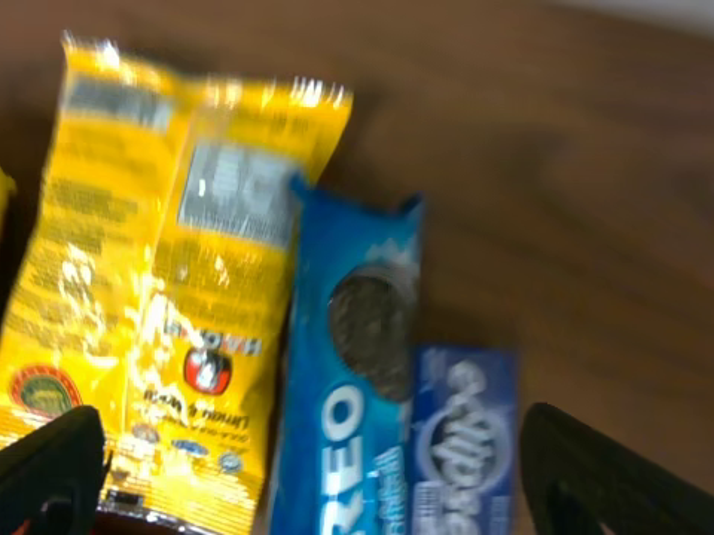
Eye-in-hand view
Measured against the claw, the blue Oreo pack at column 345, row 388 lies right.
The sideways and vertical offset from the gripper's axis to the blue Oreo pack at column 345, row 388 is 1.3 cm right and 3.0 cm down.
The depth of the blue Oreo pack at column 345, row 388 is 15.7 cm.
